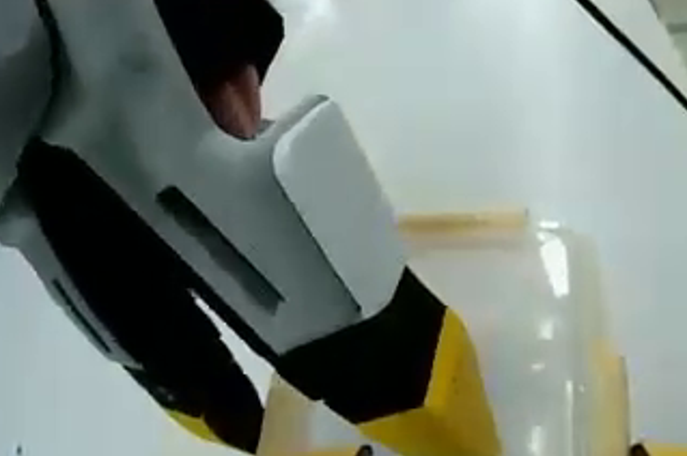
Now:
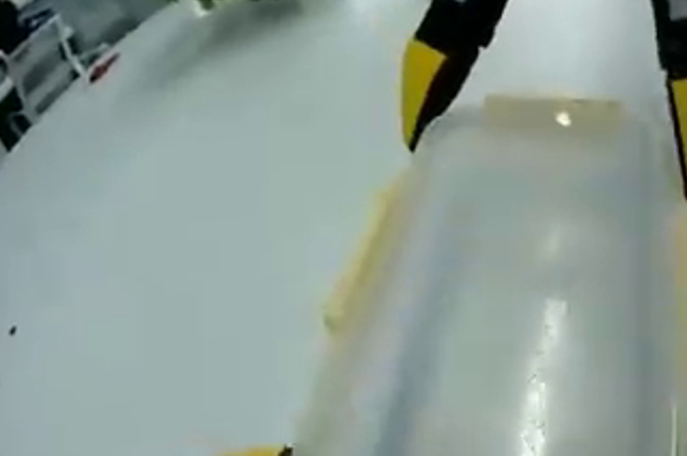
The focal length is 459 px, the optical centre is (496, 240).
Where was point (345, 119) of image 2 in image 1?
hidden
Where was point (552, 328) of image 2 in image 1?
hidden
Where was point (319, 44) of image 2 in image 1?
hidden
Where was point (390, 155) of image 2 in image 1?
hidden
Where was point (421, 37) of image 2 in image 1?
moved
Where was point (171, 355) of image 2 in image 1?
out of view
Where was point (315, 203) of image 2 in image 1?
hidden
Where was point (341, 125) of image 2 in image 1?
hidden
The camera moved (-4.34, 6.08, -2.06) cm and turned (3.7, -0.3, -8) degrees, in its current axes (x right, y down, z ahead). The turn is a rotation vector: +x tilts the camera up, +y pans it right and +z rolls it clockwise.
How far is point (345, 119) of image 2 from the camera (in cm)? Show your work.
Same point in image 1: hidden, so can't triangulate
Depth by eye ≈ 34.2 cm
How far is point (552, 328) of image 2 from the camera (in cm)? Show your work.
Same point in image 1: hidden, so can't triangulate
Depth by eye ≈ 19.6 cm
